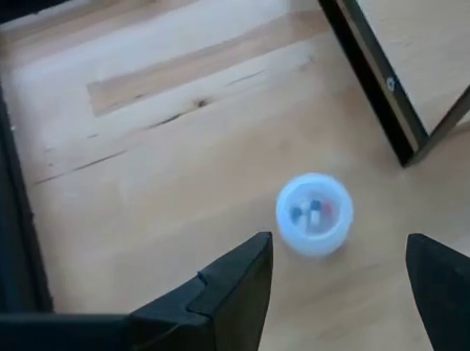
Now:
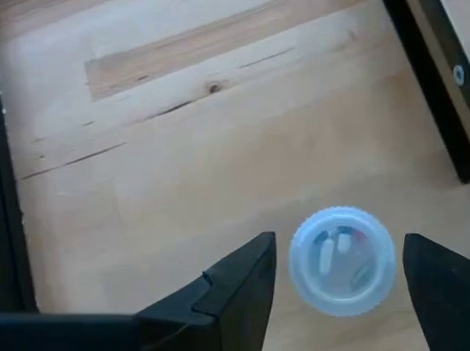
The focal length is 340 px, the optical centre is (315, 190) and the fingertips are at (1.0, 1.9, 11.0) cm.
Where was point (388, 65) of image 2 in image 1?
[341, 80]
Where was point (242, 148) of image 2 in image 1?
[227, 150]
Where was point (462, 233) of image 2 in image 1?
[407, 207]
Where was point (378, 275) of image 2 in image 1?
[341, 226]
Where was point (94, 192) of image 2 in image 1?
[99, 192]
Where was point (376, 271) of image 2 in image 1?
[340, 223]
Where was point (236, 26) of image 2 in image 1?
[217, 53]
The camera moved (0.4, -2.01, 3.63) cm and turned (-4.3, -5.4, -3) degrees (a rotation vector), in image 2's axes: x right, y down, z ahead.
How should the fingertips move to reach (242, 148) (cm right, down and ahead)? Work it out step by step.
In image 1: (227, 150)
Lens distortion: small
Corrected for the turn = (227, 150) rotated by (4.3, 5.4, 3) degrees = (262, 121)
Parallax in y = 121 - 148 = -27 px
Pixels from centre = 121 - 190 = -69 px
Depth = (focal length · move down - pixels from centre · move ahead) / parallax = (340 · (-2.01) - (-69) · 3.63) / (-27) = (-683.4 - (-250.47)) / (-27) = -432.93 / (-27) = 16.0 cm
Right of the camera = (x - centre x) · depth / focal length = (242 - 315) · 16.0 / 340 = -3.4 cm
Down from the camera = (y - centre y) · depth / focal length = (148 - 190) · 16.0 / 340 = -2.0 cm
Offset = (right, down, depth) - fingertips = (-3.4, -2.0, 16.0) - (1.0, 1.9, 11.0) = (-4.4, -3.9, 5.0) cm
Is that point where the fingertips would close? no
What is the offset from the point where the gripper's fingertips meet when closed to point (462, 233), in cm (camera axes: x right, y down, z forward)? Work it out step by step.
In image 1: (407, 207)
Lens distortion: small
Corrected for the turn = (407, 207) rotated by (4.3, 5.4, 3) degrees = (442, 187)
Parallax in y = 187 - 233 = -46 px
Pixels from centre = 187 - 190 = -3 px
Depth = (focal length · move down - pixels from centre · move ahead) / parallax = (340 · (-2.01) - (-3) · 3.63) / (-46) = (-683.4 - (-10.89)) / (-46) = -672.51 / (-46) = 14.6 cm
Right of the camera = (x - centre x) · depth / focal length = (462 - 315) · 14.6 / 340 = 6.3 cm
Down from the camera = (y - centre y) · depth / focal length = (233 - 190) · 14.6 / 340 = 1.8 cm
Offset = (right, down, depth) - fingertips = (6.3, 1.8, 14.6) - (1.0, 1.9, 11.0) = (5.3, -0.1, 3.6) cm
Is that point where the fingertips would close? no
